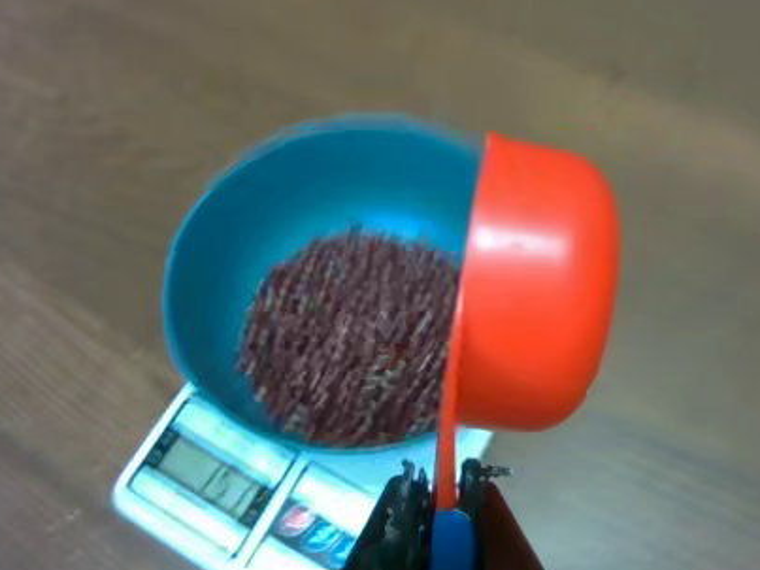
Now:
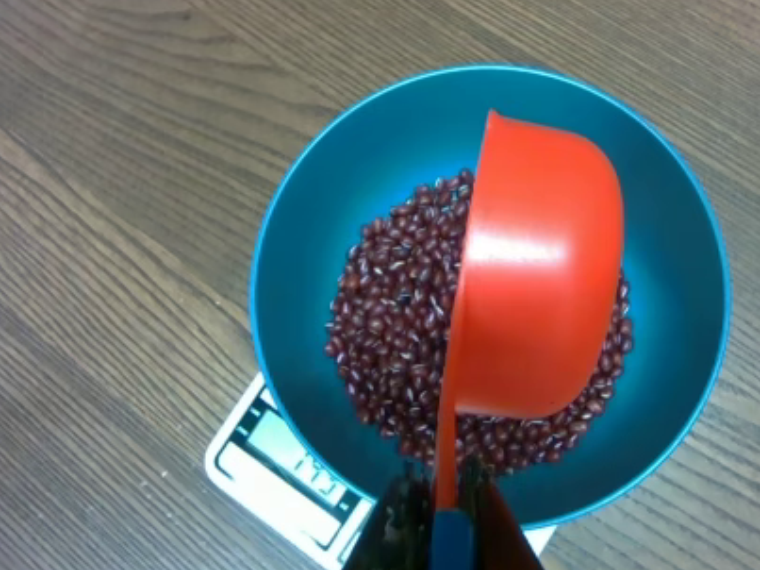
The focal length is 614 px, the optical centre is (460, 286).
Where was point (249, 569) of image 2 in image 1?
out of view
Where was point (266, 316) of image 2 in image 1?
[174, 313]
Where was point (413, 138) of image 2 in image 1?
[305, 190]
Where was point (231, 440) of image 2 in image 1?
[144, 464]
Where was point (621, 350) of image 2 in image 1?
hidden
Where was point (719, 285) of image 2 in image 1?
hidden
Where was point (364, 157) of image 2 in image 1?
[264, 204]
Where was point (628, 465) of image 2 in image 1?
hidden
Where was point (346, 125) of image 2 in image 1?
[246, 172]
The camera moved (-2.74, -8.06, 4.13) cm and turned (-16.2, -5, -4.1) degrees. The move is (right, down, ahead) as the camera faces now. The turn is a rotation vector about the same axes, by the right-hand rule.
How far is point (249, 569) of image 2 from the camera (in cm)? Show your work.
Same point in image 1: out of view, so can't triangulate
Depth by eye ≈ 28.9 cm
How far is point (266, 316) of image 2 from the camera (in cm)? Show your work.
Same point in image 1: (174, 313)
Lens distortion: small
Corrected for the turn = (174, 313) rotated by (16.2, 5, 4.1) degrees = (234, 120)
Parallax in y = 120 - 316 = -196 px
Pixels from centre = 120 - 286 = -166 px
Depth = (focal length · move down - pixels from centre · move ahead) / parallax = (614 · (-8.06) - (-166) · 4.13) / (-196) = (-4948.84 - (-685.58)) / (-196) = -4263.26 / (-196) = 21.8 cm
